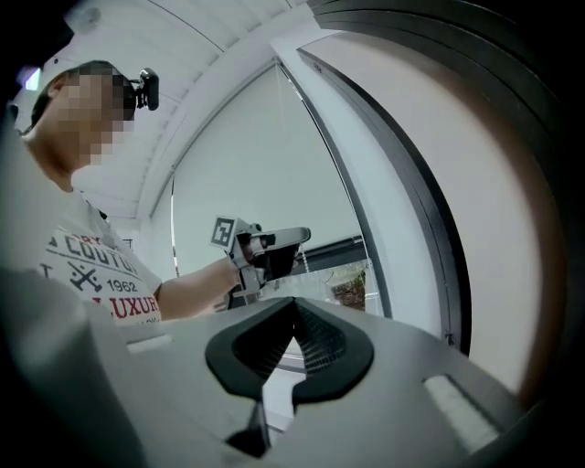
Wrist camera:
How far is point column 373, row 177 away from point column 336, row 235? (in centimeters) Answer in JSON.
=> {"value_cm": 28.0}
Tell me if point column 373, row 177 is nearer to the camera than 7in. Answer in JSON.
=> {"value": false}
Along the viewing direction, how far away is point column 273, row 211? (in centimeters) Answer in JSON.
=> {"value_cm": 62.3}
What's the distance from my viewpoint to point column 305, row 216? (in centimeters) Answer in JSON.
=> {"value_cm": 55.6}
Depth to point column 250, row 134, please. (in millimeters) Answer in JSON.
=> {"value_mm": 716}
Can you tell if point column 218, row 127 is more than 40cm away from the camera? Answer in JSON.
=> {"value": true}
